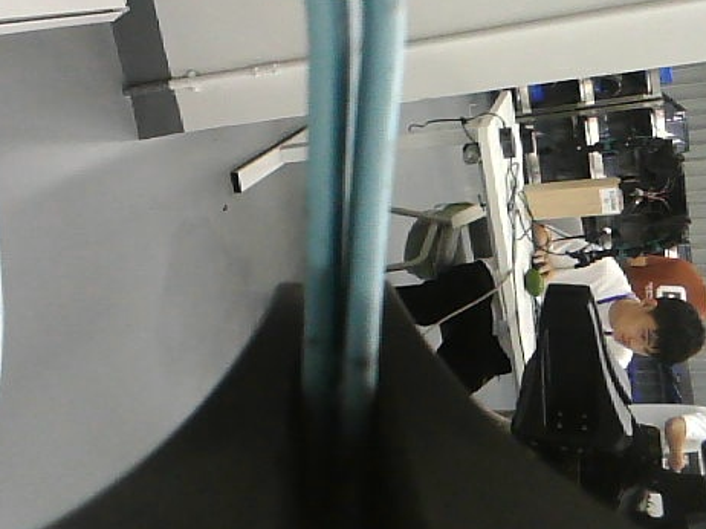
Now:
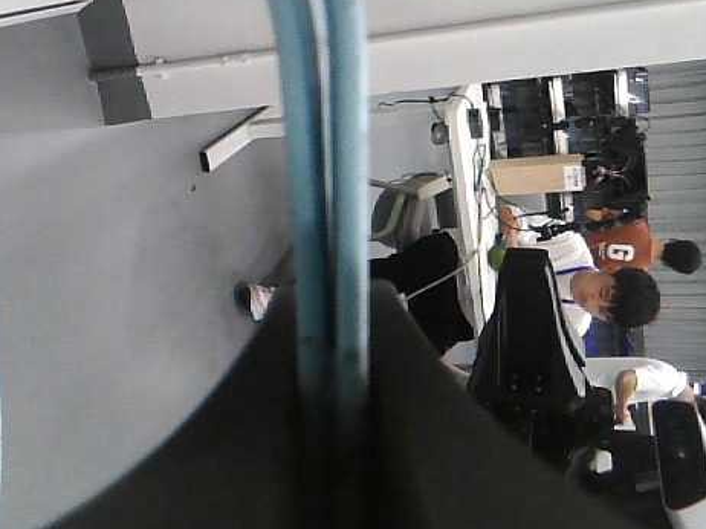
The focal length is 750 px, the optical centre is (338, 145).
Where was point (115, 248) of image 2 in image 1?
[145, 261]
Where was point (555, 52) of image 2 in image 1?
[581, 55]
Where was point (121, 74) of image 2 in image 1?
[154, 88]
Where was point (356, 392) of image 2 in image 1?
on the gripper
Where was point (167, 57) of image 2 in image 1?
[199, 69]
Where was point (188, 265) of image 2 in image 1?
[218, 285]
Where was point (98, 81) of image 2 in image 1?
[132, 96]
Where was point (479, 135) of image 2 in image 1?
[511, 154]
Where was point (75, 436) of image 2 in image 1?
[102, 448]
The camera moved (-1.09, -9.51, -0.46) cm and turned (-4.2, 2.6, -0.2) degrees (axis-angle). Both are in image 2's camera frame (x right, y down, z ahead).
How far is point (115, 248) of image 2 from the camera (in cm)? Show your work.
Same point in image 1: (145, 261)
Lens distortion: small
With the camera's turn undone = (145, 261) rotated by (4.2, -2.6, 0.2) degrees = (110, 206)
Parallax in y = 206 - 248 = -42 px
Pixels from centre = 206 - 145 = 61 px
Depth = (focal length * move down - pixels from centre * move ahead) / parallax = (750 * (-9.51) - 61 * (-0.46)) / (-42) = (-7132.5 - (-28.06)) / (-42) = -7104.44 / (-42) = 169.2 cm
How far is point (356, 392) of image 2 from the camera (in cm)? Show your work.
Same point in image 1: it moves with the camera, so can't triangulate
Depth by eye: about 9.5 cm
